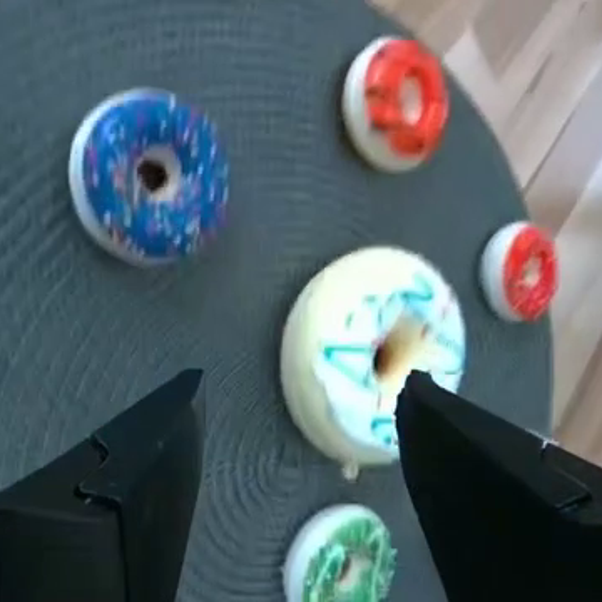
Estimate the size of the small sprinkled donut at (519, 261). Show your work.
Actual size ≈ 4.9 cm
Edge pixels: (519, 223), (519, 320)
Apparent size = 320 − 223 = 97 px
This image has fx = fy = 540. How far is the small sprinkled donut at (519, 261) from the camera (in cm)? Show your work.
Depth = focal length × actual size ÷ apparent size = 540 × 4.9 ÷ 97 = 27.3 cm
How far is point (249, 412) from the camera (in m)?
0.204
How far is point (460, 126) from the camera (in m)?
0.260
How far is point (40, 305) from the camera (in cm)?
15.9
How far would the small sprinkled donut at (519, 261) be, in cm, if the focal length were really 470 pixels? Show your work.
Depth = focal length × actual size ÷ apparent size = 470 × 4.9 ÷ 97 = 23.7 cm
